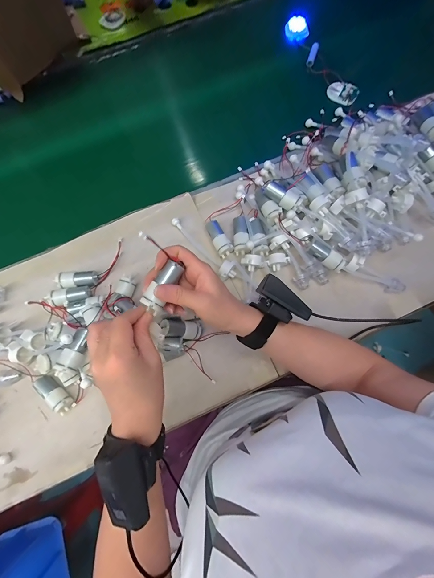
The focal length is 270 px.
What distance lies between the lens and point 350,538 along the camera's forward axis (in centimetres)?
16.5

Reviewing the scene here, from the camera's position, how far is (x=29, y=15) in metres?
0.495

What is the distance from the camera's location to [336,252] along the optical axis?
1.324ft

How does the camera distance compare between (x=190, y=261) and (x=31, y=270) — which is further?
(x=31, y=270)

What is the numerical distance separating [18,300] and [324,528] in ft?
1.655

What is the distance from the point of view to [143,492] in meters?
0.227

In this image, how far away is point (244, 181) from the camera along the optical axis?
1.581ft

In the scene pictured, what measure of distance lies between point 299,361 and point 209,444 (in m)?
0.198

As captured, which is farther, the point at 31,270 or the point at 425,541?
the point at 31,270

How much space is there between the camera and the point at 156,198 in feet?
3.339

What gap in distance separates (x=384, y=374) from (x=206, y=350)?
234 millimetres

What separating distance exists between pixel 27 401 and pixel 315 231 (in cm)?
50.8

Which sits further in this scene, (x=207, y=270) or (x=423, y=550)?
(x=207, y=270)

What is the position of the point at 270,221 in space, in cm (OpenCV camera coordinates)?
(8.5, -10.7, 42.6)

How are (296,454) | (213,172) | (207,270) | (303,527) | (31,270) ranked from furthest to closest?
1. (213,172)
2. (31,270)
3. (207,270)
4. (296,454)
5. (303,527)

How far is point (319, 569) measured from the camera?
0.512 ft

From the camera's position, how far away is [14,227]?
0.910 m

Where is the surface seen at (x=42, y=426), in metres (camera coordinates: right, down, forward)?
(-0.255, 0.201, 0.393)

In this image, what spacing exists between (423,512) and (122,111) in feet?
3.354

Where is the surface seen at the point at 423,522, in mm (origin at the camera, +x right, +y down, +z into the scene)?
(124, 140, 162)

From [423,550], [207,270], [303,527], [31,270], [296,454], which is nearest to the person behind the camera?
[423,550]

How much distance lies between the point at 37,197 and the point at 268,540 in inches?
41.54

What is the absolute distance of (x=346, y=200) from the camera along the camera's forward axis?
1.235 ft
